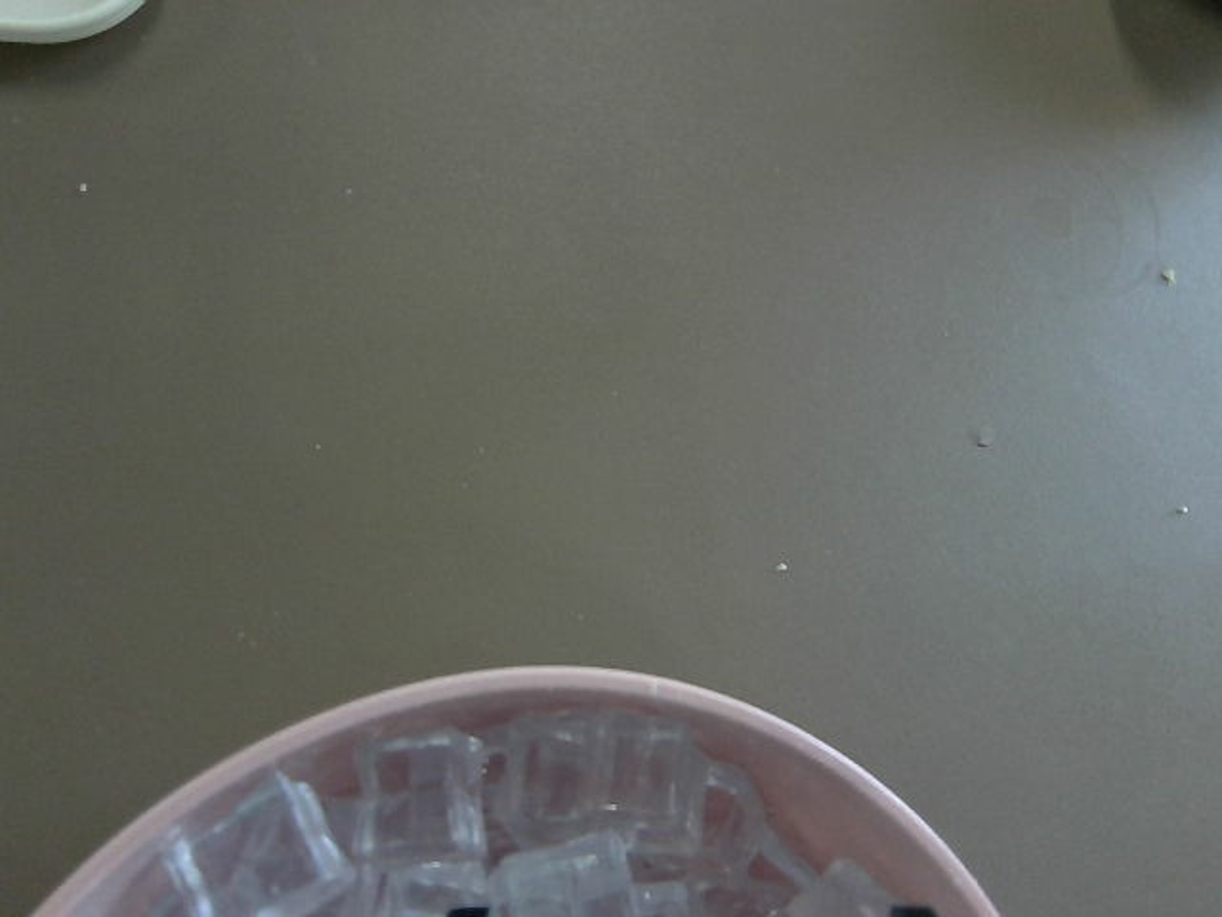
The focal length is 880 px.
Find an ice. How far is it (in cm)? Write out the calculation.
Position in the image: (422, 816)
Edge pixels: (416, 737), (421, 861)
Size in the image = √((421 - 416)² + (861 - 737)²) = 124 px
Actual size ≈ 2.4 cm
Depth = focal length × actual size / size in the image = 880 × 2.4 / 124 = 17.0 cm
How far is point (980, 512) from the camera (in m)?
0.28
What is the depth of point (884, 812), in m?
0.16
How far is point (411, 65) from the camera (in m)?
0.27
